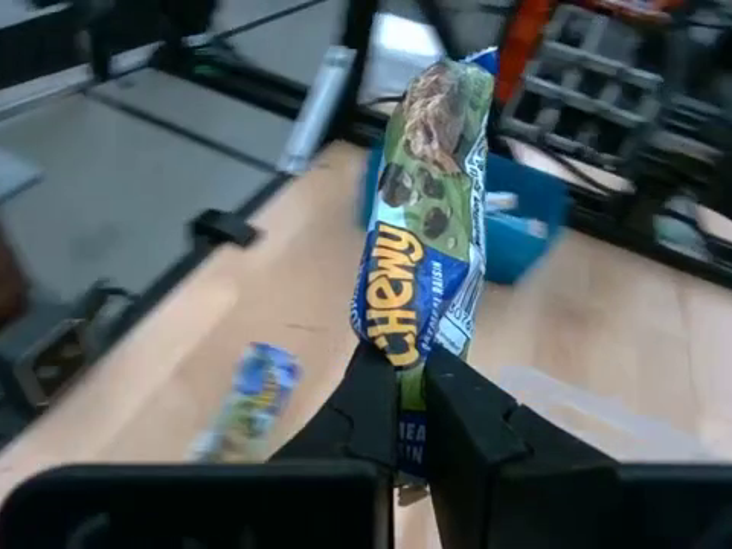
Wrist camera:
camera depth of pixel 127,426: 11.8in
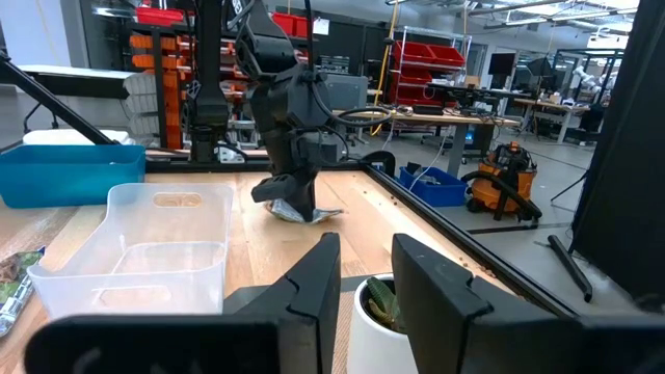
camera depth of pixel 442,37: 195.6in
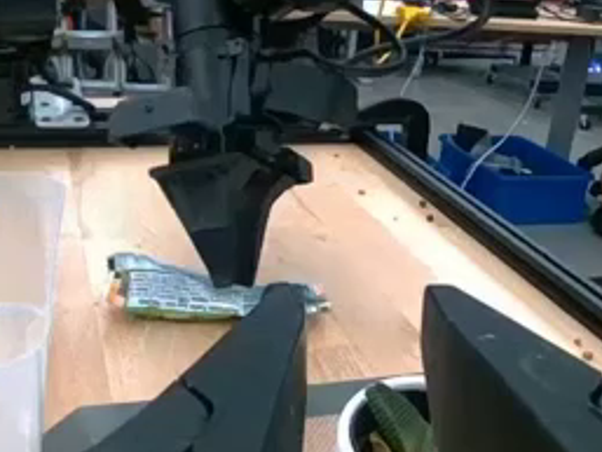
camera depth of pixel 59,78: 29.7in
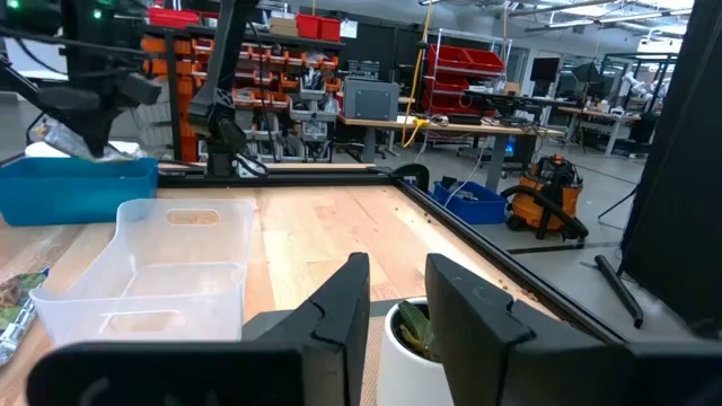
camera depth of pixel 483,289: 3.1in
